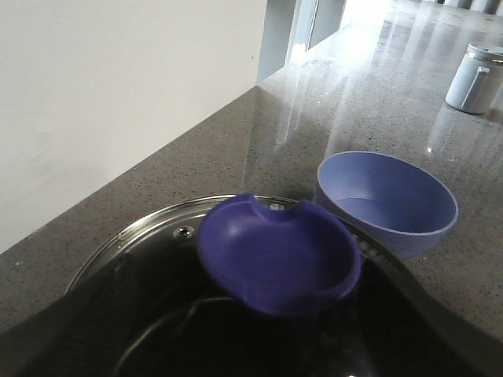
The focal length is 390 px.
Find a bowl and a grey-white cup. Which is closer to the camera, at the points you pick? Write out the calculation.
Bowl: pixel (389, 201), depth ≈ 49.1 cm
Grey-white cup: pixel (475, 75), depth ≈ 78.1 cm
Comparison: 49.1 < 78.1
Answer: bowl
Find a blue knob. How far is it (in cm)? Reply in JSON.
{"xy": [279, 250], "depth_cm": 15.4}
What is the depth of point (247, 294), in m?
0.133
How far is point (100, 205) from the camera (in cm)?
43.4
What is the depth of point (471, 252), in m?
0.460
